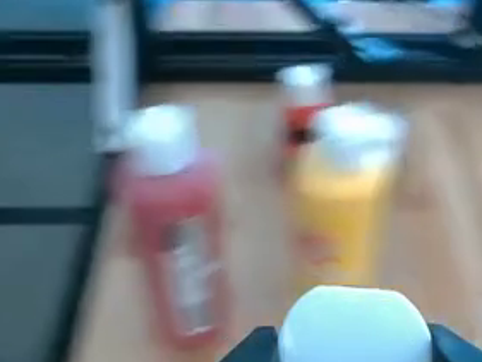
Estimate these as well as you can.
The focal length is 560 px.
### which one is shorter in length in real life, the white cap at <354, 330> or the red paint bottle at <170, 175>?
white cap

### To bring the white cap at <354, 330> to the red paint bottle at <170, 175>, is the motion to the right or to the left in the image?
left

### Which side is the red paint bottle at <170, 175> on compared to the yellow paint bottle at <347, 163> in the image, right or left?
left

